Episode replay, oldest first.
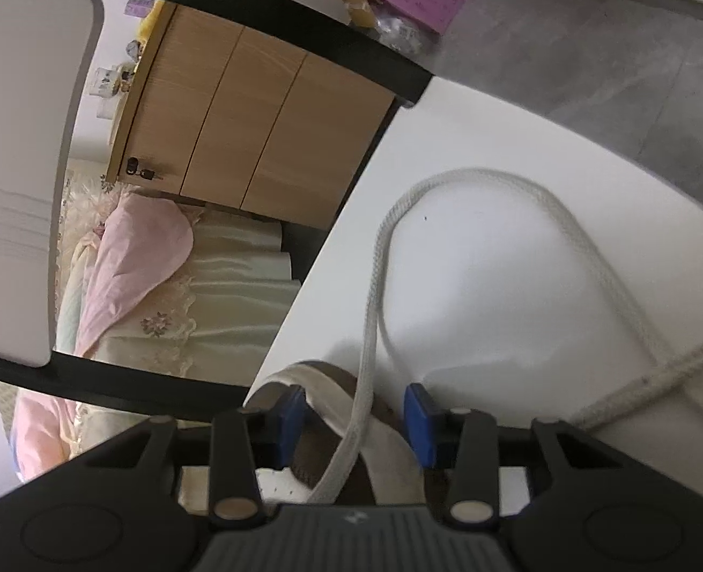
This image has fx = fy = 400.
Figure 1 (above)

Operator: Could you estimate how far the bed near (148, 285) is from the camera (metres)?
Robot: Approximately 0.687 m
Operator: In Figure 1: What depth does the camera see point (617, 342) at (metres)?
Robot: Approximately 0.105 m
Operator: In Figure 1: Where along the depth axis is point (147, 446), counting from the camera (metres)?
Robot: Approximately 0.071 m
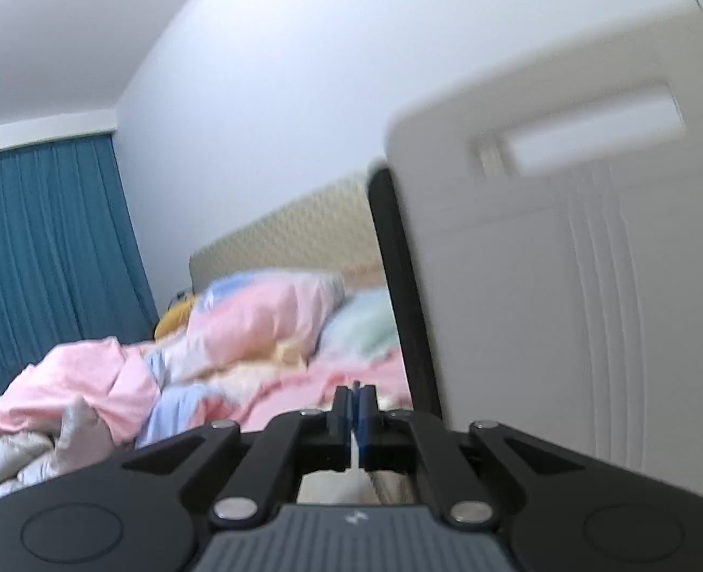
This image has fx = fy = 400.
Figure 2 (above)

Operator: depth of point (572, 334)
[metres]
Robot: Approximately 0.233 m
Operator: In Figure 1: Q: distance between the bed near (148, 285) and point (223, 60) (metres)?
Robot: Approximately 0.462 m
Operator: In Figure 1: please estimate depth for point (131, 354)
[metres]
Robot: Approximately 0.562 m
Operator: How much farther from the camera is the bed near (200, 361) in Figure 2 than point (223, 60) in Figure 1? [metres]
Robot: 0.274 m
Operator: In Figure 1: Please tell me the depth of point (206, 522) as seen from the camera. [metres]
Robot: Approximately 0.054 m
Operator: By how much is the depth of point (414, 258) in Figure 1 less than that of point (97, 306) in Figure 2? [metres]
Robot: 2.428 m
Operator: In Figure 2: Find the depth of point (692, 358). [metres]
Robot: Approximately 0.175 m
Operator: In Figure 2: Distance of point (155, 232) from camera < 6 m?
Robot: Yes
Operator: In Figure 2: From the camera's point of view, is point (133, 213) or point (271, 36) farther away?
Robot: Point (133, 213)
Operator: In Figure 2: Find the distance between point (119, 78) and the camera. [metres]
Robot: Approximately 2.436 m
